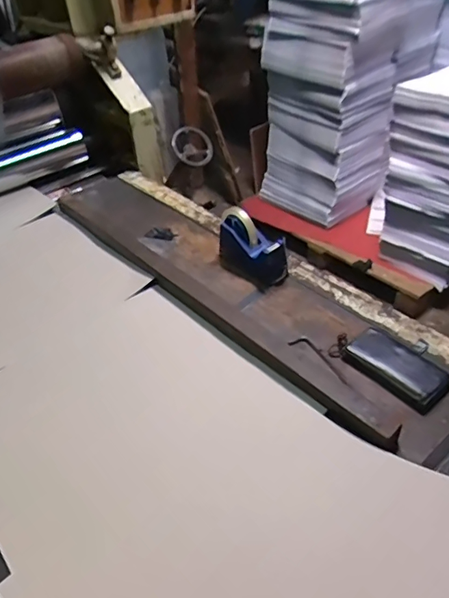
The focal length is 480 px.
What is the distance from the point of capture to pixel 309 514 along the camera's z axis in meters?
0.67

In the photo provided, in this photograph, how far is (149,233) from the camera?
1153 mm

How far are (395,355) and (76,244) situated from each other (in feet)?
2.56

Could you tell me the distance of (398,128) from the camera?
6.273 ft

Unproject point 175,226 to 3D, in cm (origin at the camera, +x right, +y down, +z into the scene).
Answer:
(-11.9, -17.6, 116.8)

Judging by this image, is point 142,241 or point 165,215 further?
point 165,215

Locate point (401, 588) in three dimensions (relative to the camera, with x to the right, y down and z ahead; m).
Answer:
(0.224, 0.368, 0.608)

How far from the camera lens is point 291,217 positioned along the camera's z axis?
2737 millimetres

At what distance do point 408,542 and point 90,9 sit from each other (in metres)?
1.47

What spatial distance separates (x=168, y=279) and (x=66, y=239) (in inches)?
14.43

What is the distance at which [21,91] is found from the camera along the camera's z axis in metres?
1.30

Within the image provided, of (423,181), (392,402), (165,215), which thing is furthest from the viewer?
(423,181)

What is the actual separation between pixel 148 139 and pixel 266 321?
0.81 metres

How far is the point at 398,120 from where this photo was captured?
1951mm

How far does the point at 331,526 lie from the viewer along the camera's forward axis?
652 millimetres

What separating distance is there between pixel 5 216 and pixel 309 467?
39.95 inches

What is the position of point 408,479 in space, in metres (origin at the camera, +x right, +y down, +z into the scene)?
(0.231, 0.227, 0.602)

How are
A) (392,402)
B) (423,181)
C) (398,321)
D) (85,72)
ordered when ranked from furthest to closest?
(423,181) → (85,72) → (398,321) → (392,402)

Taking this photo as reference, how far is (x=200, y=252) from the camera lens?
1.09 meters

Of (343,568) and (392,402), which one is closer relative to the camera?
(343,568)

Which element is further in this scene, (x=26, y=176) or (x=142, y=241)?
(x=26, y=176)

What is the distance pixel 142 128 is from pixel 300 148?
1.29 m

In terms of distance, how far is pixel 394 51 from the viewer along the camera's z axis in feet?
7.54
